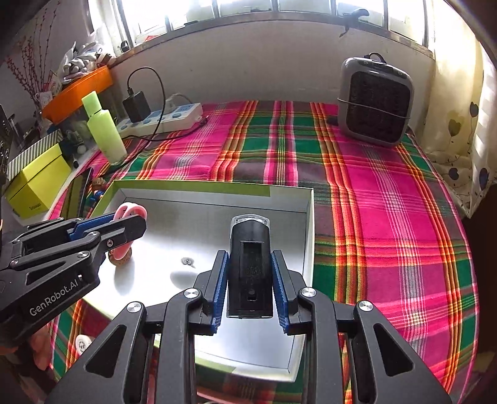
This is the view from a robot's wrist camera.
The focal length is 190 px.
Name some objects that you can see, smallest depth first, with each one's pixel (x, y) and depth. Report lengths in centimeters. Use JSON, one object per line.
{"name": "gray portable heater", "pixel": [375, 98], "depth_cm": 18.8}
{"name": "white cardboard box", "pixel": [188, 222], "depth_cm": 19.3}
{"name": "green plastic bottle", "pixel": [100, 124], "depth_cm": 23.7}
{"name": "white power strip", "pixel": [184, 117], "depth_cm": 31.6}
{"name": "black power adapter", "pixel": [136, 106], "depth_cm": 32.7}

